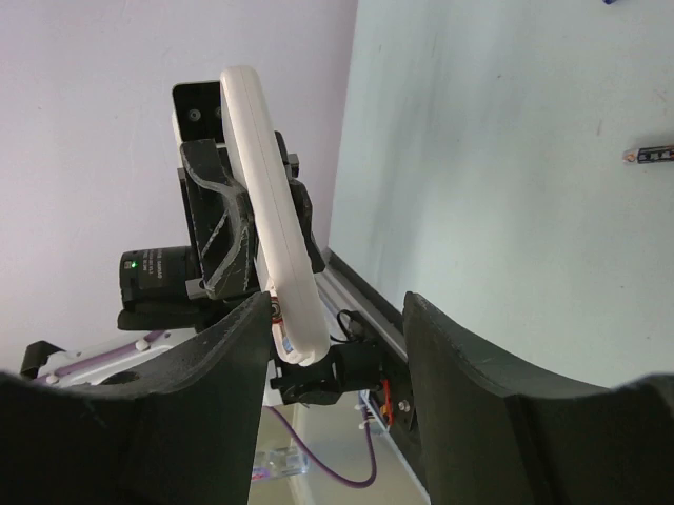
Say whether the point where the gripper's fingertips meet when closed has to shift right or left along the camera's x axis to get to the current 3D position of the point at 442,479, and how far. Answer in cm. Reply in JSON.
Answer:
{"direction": "right", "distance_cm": 2.3}

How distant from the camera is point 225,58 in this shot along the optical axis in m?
0.643

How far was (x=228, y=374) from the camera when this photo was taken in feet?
0.284

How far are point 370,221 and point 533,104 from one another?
30.5 centimetres

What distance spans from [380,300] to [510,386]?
1.674 feet

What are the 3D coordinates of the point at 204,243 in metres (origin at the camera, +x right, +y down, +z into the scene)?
(-0.078, -0.007, 0.233)

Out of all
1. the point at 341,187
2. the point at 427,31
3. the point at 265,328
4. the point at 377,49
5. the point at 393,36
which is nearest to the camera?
the point at 265,328

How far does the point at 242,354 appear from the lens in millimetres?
99

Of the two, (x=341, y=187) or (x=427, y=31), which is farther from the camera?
(x=341, y=187)

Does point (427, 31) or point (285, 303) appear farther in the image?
point (427, 31)

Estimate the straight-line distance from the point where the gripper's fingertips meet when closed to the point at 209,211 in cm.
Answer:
12.8

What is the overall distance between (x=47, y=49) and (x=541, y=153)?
2.125 feet

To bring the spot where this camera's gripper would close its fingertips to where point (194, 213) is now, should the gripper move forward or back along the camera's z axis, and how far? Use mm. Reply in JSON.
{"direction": "forward", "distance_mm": 91}

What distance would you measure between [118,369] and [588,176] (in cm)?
41.4

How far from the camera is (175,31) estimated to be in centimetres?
60.8

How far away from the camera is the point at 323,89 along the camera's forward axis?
2.328 feet

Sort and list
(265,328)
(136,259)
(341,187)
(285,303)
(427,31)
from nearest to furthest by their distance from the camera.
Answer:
1. (265,328)
2. (285,303)
3. (136,259)
4. (427,31)
5. (341,187)

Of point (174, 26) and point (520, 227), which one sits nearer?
point (520, 227)

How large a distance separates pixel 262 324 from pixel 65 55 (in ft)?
2.140

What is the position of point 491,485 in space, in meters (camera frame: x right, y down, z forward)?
(0.025, 0.038, 0.067)

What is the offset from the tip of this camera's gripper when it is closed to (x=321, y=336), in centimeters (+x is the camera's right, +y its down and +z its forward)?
(-0.6, 1.4, 0.7)

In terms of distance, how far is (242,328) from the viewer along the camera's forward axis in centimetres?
10.7

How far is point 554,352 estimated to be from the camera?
12.24 inches

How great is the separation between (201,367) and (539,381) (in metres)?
0.063

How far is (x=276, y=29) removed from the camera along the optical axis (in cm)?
65.4

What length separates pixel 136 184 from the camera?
2.155 ft

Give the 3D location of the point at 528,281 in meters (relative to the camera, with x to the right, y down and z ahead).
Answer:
(0.152, 0.021, 0.334)
